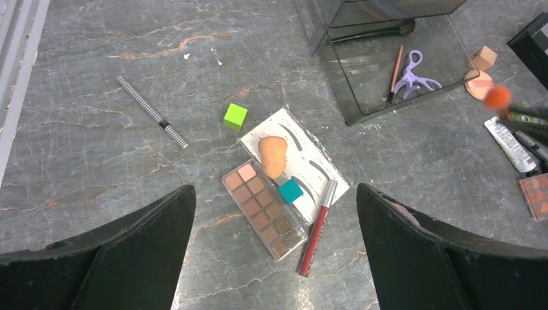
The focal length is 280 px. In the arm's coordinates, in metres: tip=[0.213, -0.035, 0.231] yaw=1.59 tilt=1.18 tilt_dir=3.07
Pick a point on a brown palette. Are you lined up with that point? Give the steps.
Brown palette: at (254, 193)
Spot straight below the gripper: (240, 218)
Gap right in the image ≈ 0.016 m
Gap up in the image ≈ 0.032 m
Image right, in the arm's axes = (cos(yaw), sin(yaw)) = (cos(1.59), sin(1.59)) = (-0.019, 1.000)
Image up, in the arm's axes = (-sin(yaw), cos(yaw)) = (-1.000, -0.019)
Move = gap right × image right + gap up × image up = 0.016 × (-0.019, 1.000) + 0.032 × (-1.000, -0.019) = (-0.032, 0.015) m
Target = tip + move = (0.213, -0.035) + (-0.032, 0.015) = (0.181, -0.020) m
Length of the move = √((-0.032)² + 0.015²) = 0.035 m
Lined up (within 0.02 m)? 0.035 ≥ 0.02, so no
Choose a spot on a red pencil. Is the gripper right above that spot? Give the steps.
Red pencil: at (326, 201)
Spot straight below the gripper: (240, 218)
Gap right in the image ≈ 0.112 m
Gap up in the image ≈ 0.022 m
Image right, in the arm's axes = (cos(yaw), sin(yaw)) = (cos(1.59), sin(1.59)) = (-0.019, 1.000)
Image up, in the arm's axes = (-sin(yaw), cos(yaw)) = (-1.000, -0.019)
Move = gap right × image right + gap up × image up = 0.112 × (-0.019, 1.000) + 0.022 × (-1.000, -0.019) = (-0.024, 0.112) m
Target = tip + move = (0.213, -0.035) + (-0.024, 0.112) = (0.189, 0.077) m
Length of the move = √((-0.024)² + 0.112²) = 0.115 m
Lined up (within 0.02 m)? 0.115 ≥ 0.02, so no
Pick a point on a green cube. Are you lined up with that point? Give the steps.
Green cube: at (234, 116)
Spot straight below the gripper: (240, 218)
Gap right in the image ≈ -0.015 m
Gap up in the image ≈ 0.129 m
Image right, in the arm's axes = (cos(yaw), sin(yaw)) = (cos(1.59), sin(1.59)) = (-0.019, 1.000)
Image up, in the arm's axes = (-sin(yaw), cos(yaw)) = (-1.000, -0.019)
Move = gap right × image right + gap up × image up = -0.015 × (-0.019, 1.000) + 0.129 × (-1.000, -0.019) = (-0.129, -0.017) m
Target = tip + move = (0.213, -0.035) + (-0.129, -0.017) = (0.084, -0.052) m
Length of the move = √((-0.129)² + (-0.017)²) = 0.130 m
Lined up (within 0.02 m)? 0.130 ≥ 0.02, so no
